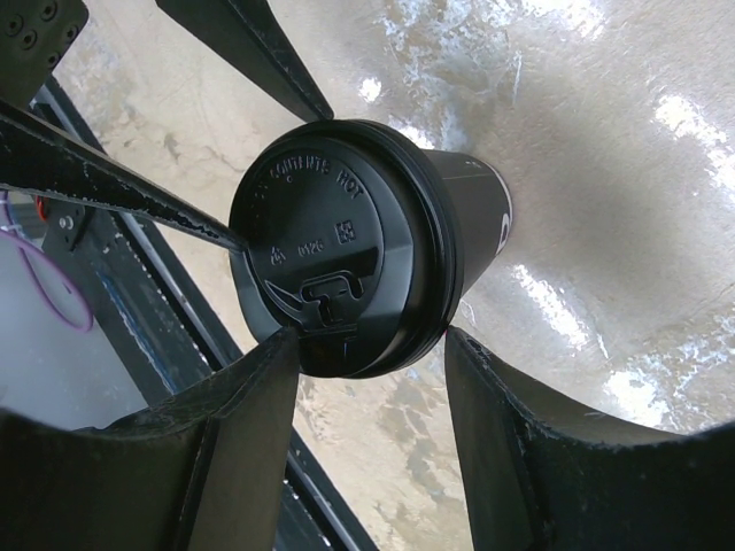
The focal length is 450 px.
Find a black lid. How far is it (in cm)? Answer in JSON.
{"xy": [342, 212], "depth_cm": 13.5}
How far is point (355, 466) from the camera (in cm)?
33.1
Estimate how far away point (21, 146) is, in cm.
9.8
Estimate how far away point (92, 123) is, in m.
0.41
